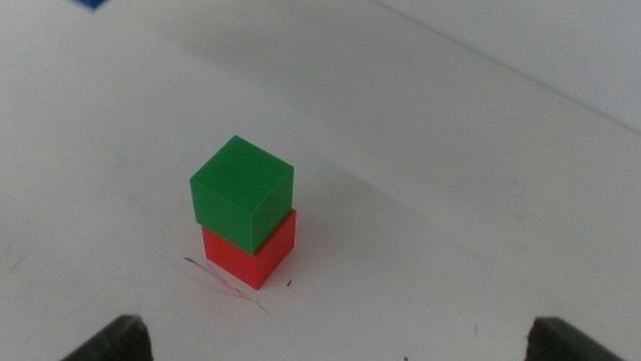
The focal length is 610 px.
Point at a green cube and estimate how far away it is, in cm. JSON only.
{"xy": [243, 182], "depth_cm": 40.6}
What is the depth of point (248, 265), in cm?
45.6
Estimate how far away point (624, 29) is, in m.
0.548
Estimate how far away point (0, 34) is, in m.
0.623
